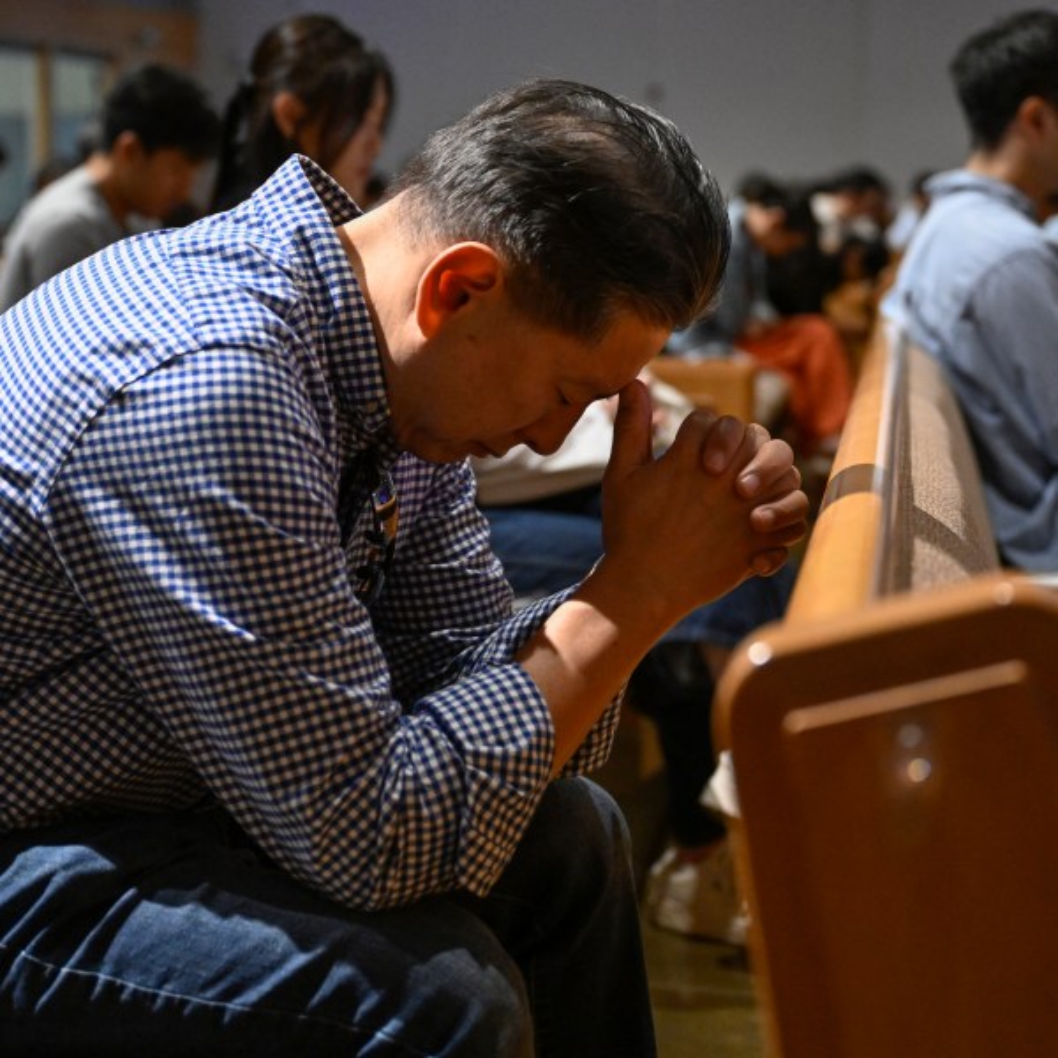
Query: Find the depth of the white sneaker @ (x=697, y=896). Round it.
Result: 435cm
Query: What distance separates the surface at (x=245, y=450) from the white sneaker @ (x=697, y=896)? Round it.
Result: 219cm
Query: What distance is the surface at (x=245, y=450) from the camera at? Round it.
Result: 237cm
Query: Taking 500cm as the threshold, is the surface at (x=39, y=480) beyond it from the camera?
Result: no
Query: How much larger is the depth of the surface at (x=90, y=298) than that of the surface at (x=752, y=840)? Round it.
Result: 59cm
Query: Estimate, in the real 3D scene, the distance from the surface at (x=752, y=840) to the surface at (x=90, y=298). Round it.
Result: 100cm
